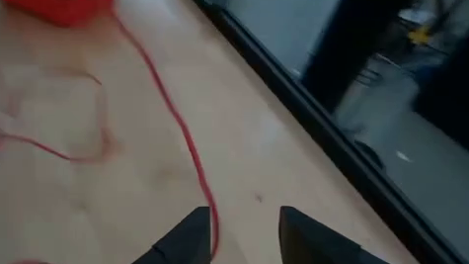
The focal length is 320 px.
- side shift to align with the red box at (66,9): 16.6 centimetres left.
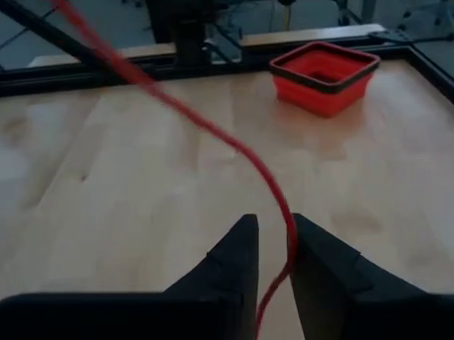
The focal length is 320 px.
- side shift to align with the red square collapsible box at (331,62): 12.8 centimetres right.
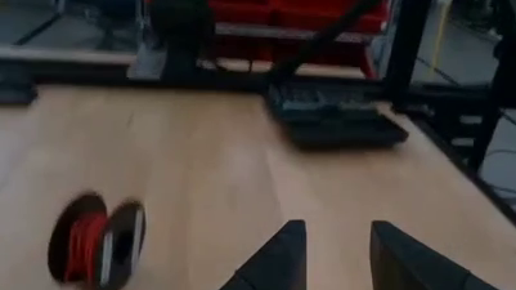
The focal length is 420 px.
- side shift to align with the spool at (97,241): 14.2 centimetres left.
